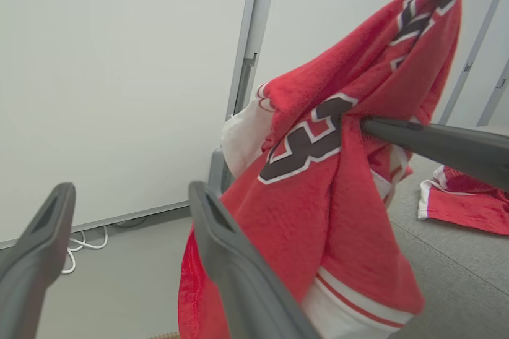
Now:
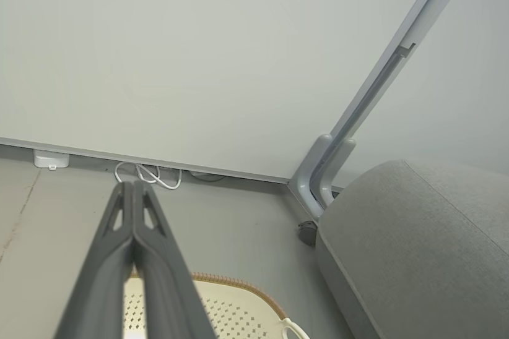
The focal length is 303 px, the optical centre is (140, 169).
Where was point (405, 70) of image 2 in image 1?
[259, 75]
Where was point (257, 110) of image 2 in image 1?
[150, 149]
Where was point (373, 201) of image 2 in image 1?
hidden
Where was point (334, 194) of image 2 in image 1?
hidden
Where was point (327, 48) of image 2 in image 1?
[187, 78]
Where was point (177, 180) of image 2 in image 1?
[104, 237]
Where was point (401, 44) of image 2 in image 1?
[246, 55]
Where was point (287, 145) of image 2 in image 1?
[190, 169]
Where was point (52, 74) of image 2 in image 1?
out of view
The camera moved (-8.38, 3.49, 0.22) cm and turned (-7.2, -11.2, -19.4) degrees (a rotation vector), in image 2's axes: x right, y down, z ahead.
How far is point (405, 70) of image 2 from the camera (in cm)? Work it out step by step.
Same point in image 1: (259, 75)
Lens distortion: too large to triangulate
Depth by eye ~ 69.3 cm
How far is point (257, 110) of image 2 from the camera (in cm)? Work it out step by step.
Same point in image 1: (150, 149)
Lens distortion: small
With the camera's turn undone = (150, 149) rotated by (7.2, 11.2, 19.4) degrees = (223, 125)
Shift in x = 223 - 257 = -34 px
Pixels from centre = 223 - 140 = 83 px
Depth = (focal length * move right - pixels from centre * move ahead) / shift = (303 * (-8.38) - 83 * 0.22) / (-34) = (-2539.14 - 18.26) / (-34) = -2557.4 / (-34) = 75.2 cm
